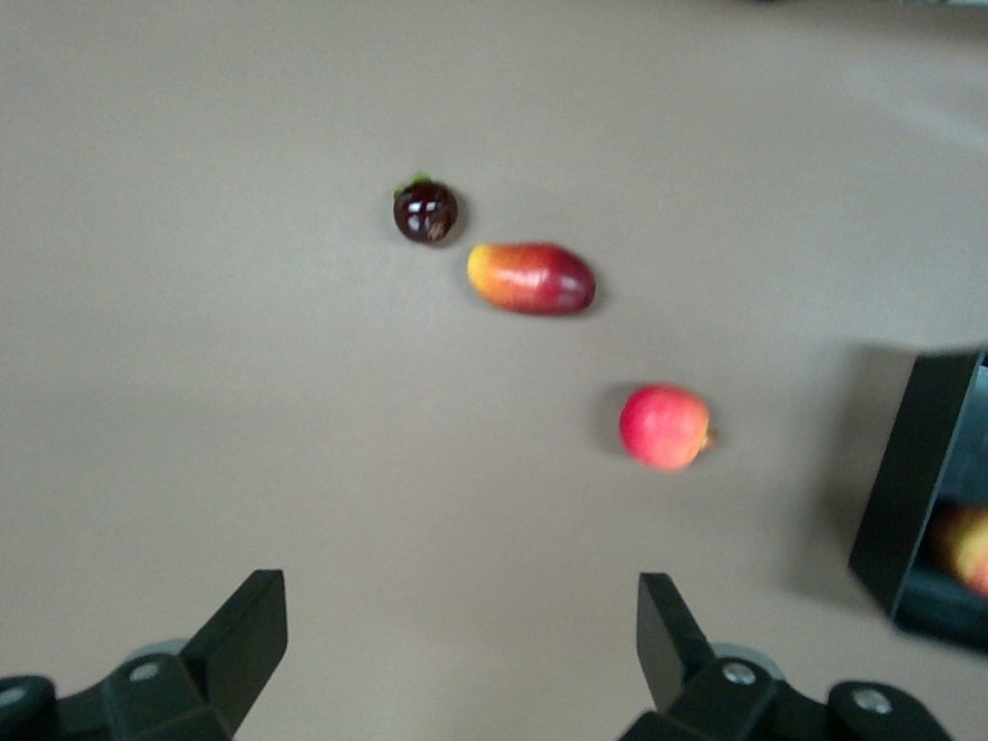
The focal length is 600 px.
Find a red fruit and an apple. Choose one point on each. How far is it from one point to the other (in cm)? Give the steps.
Red fruit: at (527, 277), depth: about 53.5 cm
Apple: at (959, 528), depth: about 50.7 cm
Difference in the image plane: about 42.9 cm
Depth difference = 53.5 - 50.7 = 2.8 cm
Straight-line distance = sqrt(difference in the image plane^2 + depth difference^2) = sqrt(42.9^2 + 2.8^2) = 43.0 cm
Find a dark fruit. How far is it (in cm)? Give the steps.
Pixel: (426, 209)
Edges: (402, 232), (446, 187)
Span in the image = sqrt((446 - 402)^2 + (232 - 187)^2) = 63 px
True span: about 5.9 cm
Depth = focal length * true span / span in the image = 600 * 5.9 / 63 = 56.2 cm
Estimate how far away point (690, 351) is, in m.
0.57
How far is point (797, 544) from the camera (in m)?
0.58
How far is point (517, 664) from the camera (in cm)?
62.6
